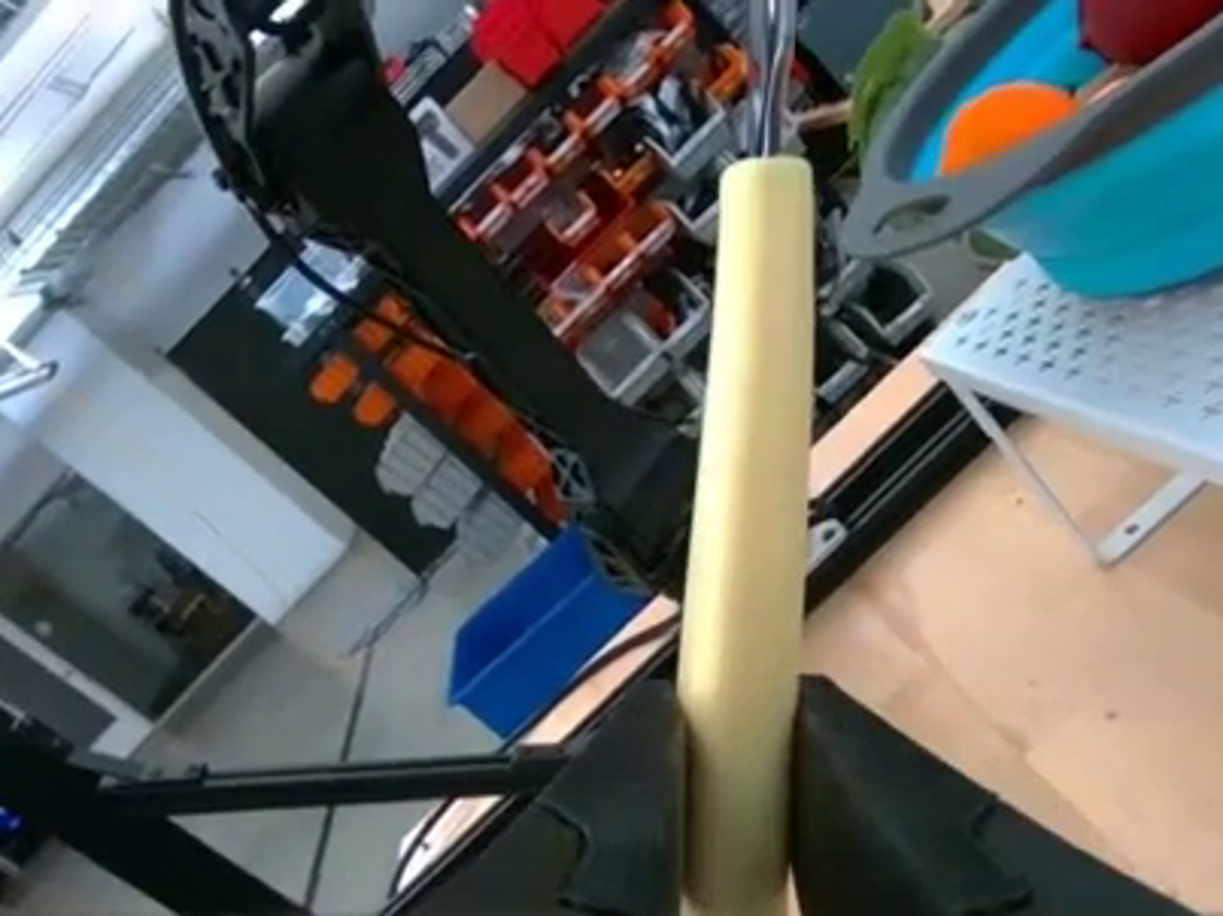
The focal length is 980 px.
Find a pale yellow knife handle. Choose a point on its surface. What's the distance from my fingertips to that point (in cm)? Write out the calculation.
Where the fingertips would meet: at (724, 718), depth ≈ 10.9 cm
Pale yellow knife handle: at (751, 498), depth ≈ 10.1 cm
Forward = object depth − fingertip depth = 10.1 − 10.9 = -0.8 cm
Right of the fingertips ≈ 0.2 cm
Down from the fingertips ≈ -2.4 cm
Straight-line distance = √(forward² + right² + down²) = √((-0.8)² + 0.2² + (-2.4)²) = 2.5 cm
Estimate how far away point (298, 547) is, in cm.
487.8
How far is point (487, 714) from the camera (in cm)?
233.2
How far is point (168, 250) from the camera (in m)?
4.462
